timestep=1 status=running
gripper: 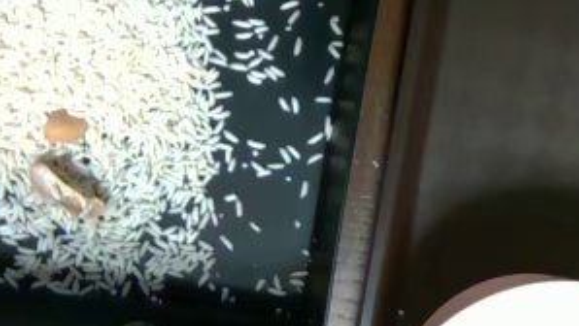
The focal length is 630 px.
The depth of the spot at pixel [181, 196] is 0.250 m.
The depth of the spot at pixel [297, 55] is 0.239 m.
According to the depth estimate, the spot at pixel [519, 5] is 0.228 m from the camera.
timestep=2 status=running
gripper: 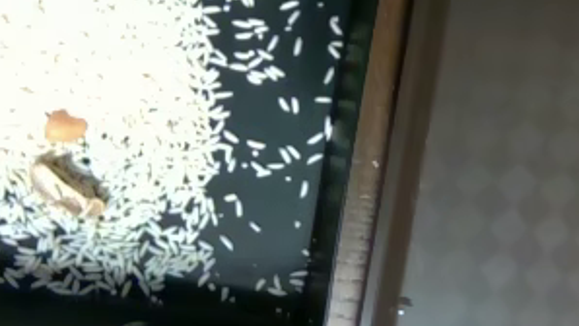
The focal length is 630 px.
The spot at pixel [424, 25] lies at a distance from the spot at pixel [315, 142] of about 0.060 m.
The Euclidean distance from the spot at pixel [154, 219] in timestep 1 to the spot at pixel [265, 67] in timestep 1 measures 0.071 m.
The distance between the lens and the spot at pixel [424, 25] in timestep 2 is 0.232 m.
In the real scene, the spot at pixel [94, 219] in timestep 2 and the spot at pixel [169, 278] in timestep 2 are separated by 0.035 m, point to point.
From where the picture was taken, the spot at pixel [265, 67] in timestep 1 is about 0.241 m away.
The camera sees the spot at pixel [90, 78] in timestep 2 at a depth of 0.248 m.
